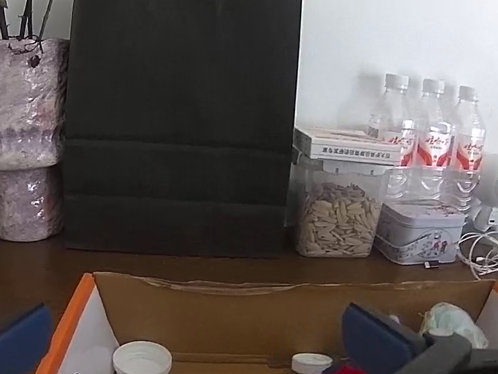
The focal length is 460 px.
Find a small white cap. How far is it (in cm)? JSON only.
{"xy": [312, 362], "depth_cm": 30.9}
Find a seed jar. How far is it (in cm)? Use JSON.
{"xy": [338, 208], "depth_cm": 50.8}
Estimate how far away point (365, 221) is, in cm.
51.6
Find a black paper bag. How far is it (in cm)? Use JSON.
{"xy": [183, 110], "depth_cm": 48.5}
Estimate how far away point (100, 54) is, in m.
0.469
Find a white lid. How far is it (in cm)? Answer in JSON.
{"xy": [141, 365], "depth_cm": 29.5}
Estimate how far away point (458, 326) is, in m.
0.276
